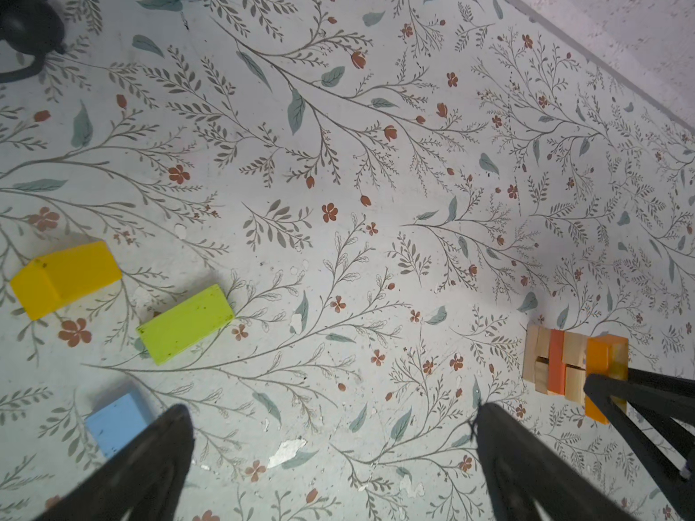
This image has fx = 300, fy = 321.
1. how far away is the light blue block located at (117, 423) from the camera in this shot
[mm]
203 millimetres.
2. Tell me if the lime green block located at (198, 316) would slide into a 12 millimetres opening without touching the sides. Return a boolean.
False
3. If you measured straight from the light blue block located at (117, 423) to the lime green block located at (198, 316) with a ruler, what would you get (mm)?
80 millimetres.
